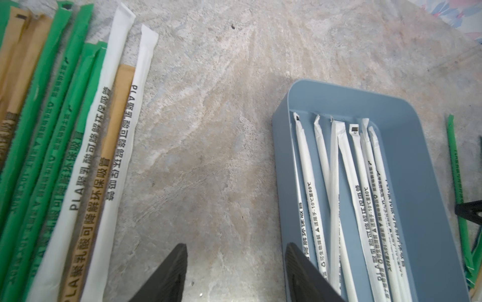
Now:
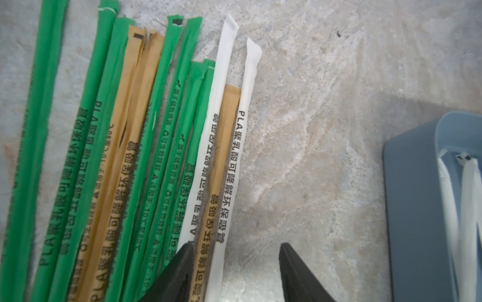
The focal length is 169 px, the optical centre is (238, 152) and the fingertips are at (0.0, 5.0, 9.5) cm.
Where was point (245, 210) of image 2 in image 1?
[140, 173]
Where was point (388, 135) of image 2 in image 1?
[276, 107]
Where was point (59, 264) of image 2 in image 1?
out of view
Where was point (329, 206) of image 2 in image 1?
[224, 165]
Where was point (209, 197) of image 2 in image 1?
[98, 161]
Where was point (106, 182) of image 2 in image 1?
out of view
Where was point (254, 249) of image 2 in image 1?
[150, 206]
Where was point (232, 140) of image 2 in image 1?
[124, 111]
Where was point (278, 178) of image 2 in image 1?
[174, 143]
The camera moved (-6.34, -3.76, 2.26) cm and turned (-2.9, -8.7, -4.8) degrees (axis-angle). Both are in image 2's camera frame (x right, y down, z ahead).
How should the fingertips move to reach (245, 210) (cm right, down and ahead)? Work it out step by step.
Match in image 1: (140, 173)
Lens distortion: small
Without the rotation = (140, 173) rotated by (2.9, 8.7, 4.8) degrees = (171, 157)
Disparity in x = 171 - 245 = -74 px
Pixels from centre = 171 - 238 = -67 px
Depth = (focal length × move right - pixels from centre × move ahead) / disparity = (169 × (-6.34) - (-67) × 2.26) / (-74) = (-1071.46 - (-151.42)) / (-74) = -920.04 / (-74) = 12.4 cm
Right of the camera ≈ 0.5 cm
Down from the camera ≈ 3.9 cm
Offset = (right, down, depth) - fingertips = (0.5, 3.9, 12.4) - (0.0, 5.0, 9.5) = (0.5, -1.1, 2.9) cm
Would closing now pinch that exact spot? no
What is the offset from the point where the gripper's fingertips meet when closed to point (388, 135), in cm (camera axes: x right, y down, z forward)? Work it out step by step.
Match in image 1: (276, 107)
Lens distortion: small
Without the rotation = (276, 107) rotated by (2.9, 8.7, 4.8) degrees = (309, 100)
Disparity in x = 309 - 388 = -79 px
Pixels from centre = 309 - 238 = 71 px
Depth = (focal length × move right - pixels from centre × move ahead) / disparity = (169 × (-6.34) - 71 × 2.26) / (-79) = (-1071.46 - 160.46) / (-79) = -1231.92 / (-79) = 15.6 cm
Right of the camera = (x - centre x) × depth / focal length = (388 - 238) × 15.6 / 169 = 13.8 cm
Down from the camera = (y - centre y) × depth / focal length = (135 - 152) × 15.6 / 169 = -1.6 cm
Offset = (right, down, depth) - fingertips = (13.8, -1.6, 15.6) - (0.0, 5.0, 9.5) = (13.8, -6.6, 6.1) cm
Would closing now pinch that exact spot? no
